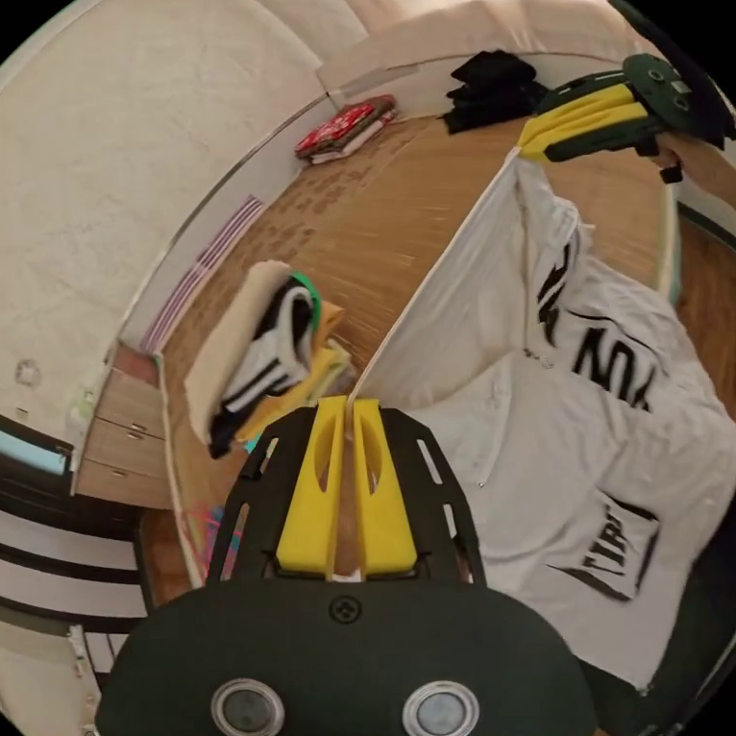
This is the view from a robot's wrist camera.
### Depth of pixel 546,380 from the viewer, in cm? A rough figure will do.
Estimated at 34 centimeters.

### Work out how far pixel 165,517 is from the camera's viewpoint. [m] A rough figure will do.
Roughly 1.69 meters from the viewpoint.

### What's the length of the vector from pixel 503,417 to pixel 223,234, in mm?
Roughly 1840 millimeters in a straight line.

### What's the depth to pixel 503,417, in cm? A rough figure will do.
Maybe 34 centimeters.

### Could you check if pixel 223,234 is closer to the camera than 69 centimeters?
no

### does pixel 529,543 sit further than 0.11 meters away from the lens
yes

